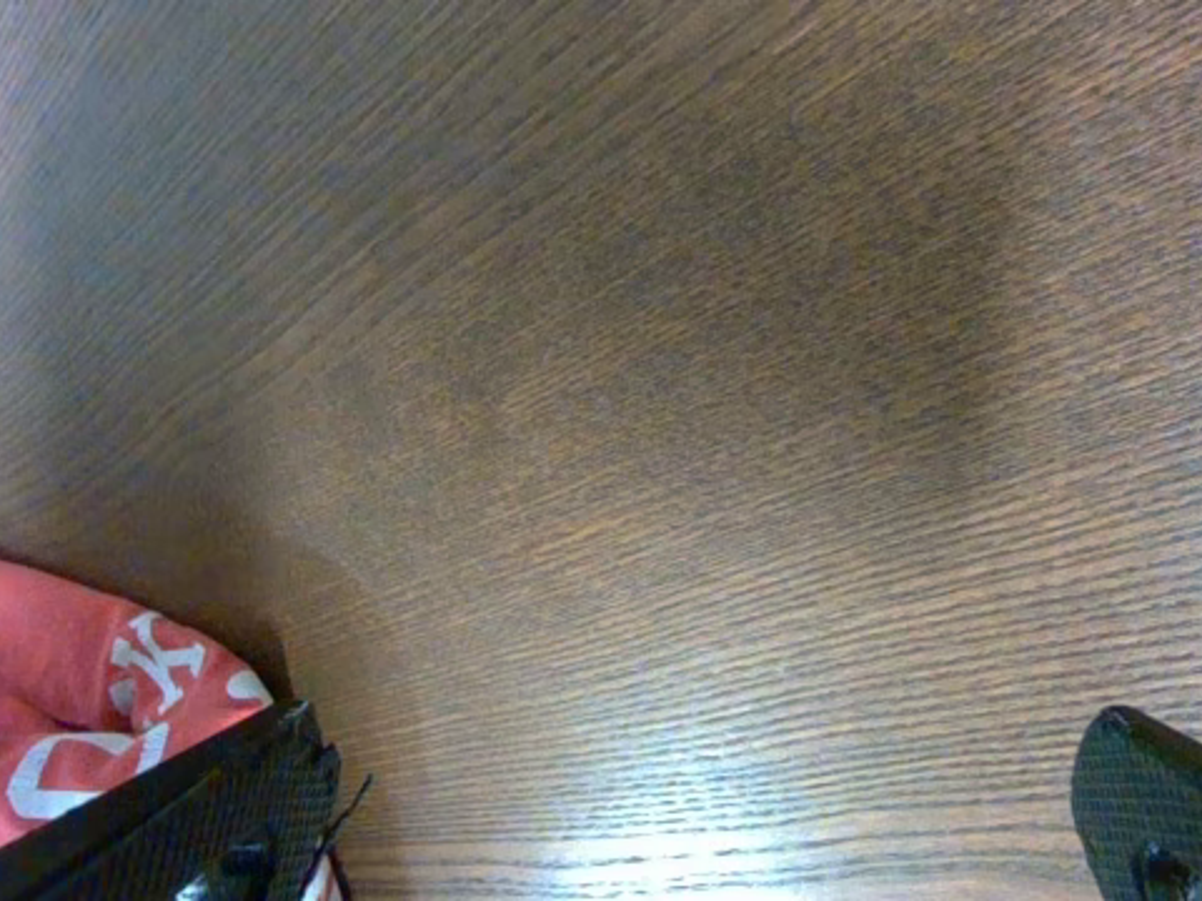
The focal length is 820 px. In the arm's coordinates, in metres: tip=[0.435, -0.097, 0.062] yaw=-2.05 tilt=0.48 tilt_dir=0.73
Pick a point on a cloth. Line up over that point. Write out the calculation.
Cloth: pixel (66, 687)
Where the gripper would land: (861, 546)
Gap right in the picture ≈ -0.262 m
Gap up in the picture ≈ -0.091 m
Picture right, in the arm's axes = (cos(yaw), sin(yaw)) = (cos(-2.05), sin(-2.05)) = (-0.461, -0.887)
Picture up, in the arm's axes = (-sin(yaw), cos(yaw)) = (0.887, -0.461)
Move = gap right * picture right + gap up * picture up = -0.262 * (-0.461, -0.887) + (-0.091) * (0.887, -0.461) = (0.040, 0.274) m
New position = tip + move = (0.435, -0.097) + (0.040, 0.274) = (0.475, 0.177) m
Length of the move = sqrt(0.040^2 + 0.274^2) = 0.277 m
Already lined up (within 0.02 m)? 0.277 >= 0.02, so no
